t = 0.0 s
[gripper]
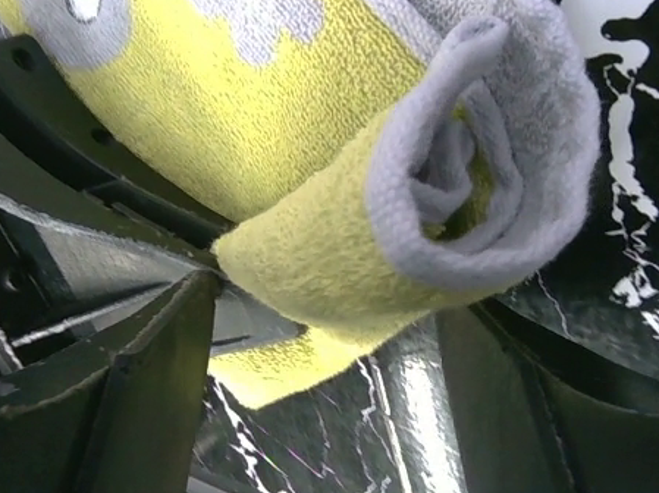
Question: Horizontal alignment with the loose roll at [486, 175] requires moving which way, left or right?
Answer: right

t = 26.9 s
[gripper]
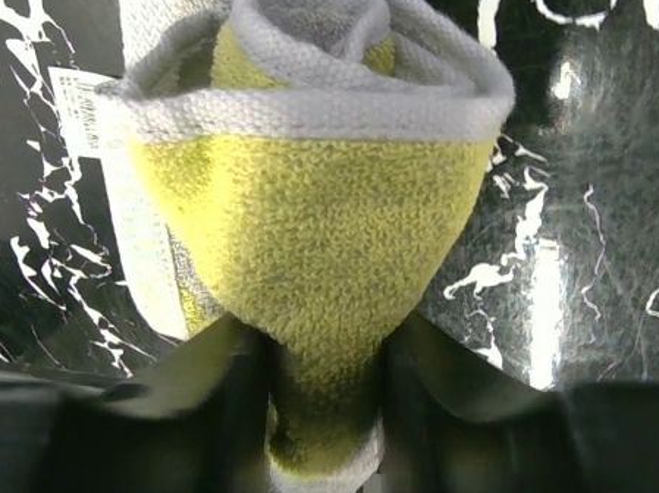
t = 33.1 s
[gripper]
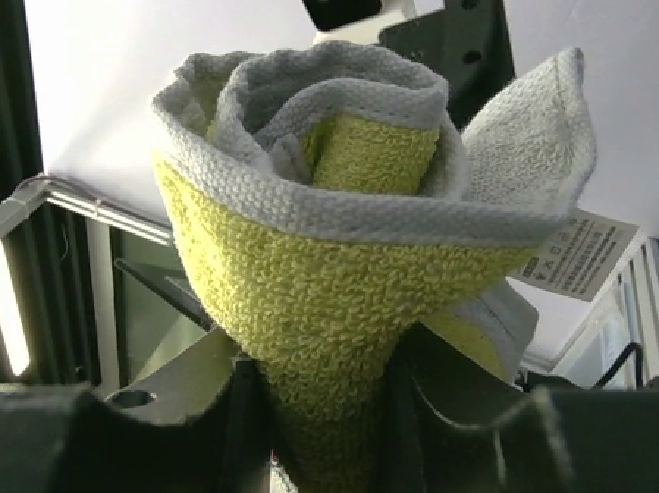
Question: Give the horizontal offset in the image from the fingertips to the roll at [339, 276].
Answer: right by 0.3 centimetres

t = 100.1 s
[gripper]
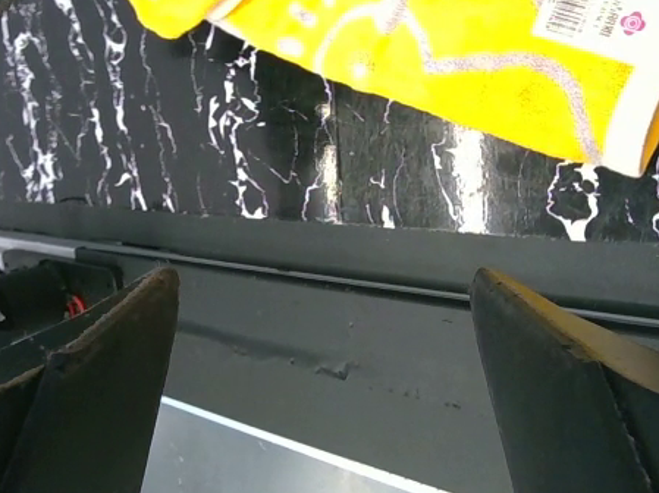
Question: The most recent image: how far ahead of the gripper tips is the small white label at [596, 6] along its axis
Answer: 14.3 centimetres

